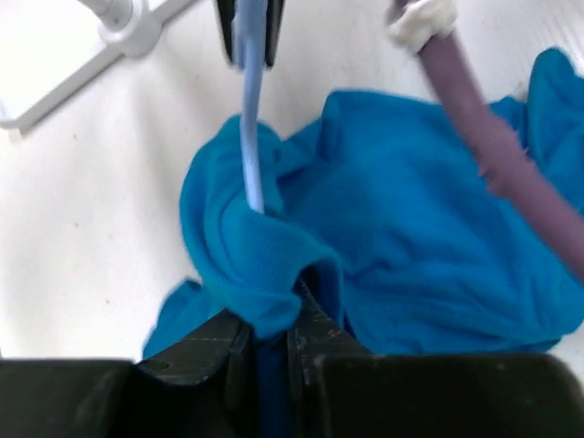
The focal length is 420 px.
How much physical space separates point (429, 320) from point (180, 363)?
20.0cm

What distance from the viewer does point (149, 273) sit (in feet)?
1.236

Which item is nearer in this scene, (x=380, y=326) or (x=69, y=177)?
(x=380, y=326)

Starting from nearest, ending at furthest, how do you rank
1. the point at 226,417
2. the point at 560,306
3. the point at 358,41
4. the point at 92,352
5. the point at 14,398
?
the point at 14,398, the point at 226,417, the point at 560,306, the point at 358,41, the point at 92,352

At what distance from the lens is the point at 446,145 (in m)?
0.264

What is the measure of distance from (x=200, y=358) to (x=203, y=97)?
1.089 feet

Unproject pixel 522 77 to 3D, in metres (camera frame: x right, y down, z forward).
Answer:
(0.151, -0.092, 0.279)

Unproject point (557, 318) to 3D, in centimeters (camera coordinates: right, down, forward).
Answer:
(13.9, 5.2, 21.8)

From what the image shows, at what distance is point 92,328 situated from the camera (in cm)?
39.5

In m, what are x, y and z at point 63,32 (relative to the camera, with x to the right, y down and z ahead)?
(-0.241, -0.196, 0.451)

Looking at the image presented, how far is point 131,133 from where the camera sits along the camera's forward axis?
404 mm

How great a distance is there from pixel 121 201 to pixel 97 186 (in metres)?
0.036

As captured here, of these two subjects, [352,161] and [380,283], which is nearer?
[380,283]

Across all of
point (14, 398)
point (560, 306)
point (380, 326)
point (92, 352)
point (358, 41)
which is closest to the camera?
point (14, 398)

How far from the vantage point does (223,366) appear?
7.3 cm

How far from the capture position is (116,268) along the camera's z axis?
392 mm

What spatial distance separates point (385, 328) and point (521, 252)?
87 mm

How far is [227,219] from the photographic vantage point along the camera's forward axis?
0.382 feet

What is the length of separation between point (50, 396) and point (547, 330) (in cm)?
24.7

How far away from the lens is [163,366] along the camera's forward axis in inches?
2.88

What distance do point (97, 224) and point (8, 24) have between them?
0.936ft

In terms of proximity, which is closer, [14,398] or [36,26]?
[14,398]

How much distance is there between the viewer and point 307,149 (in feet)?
0.989
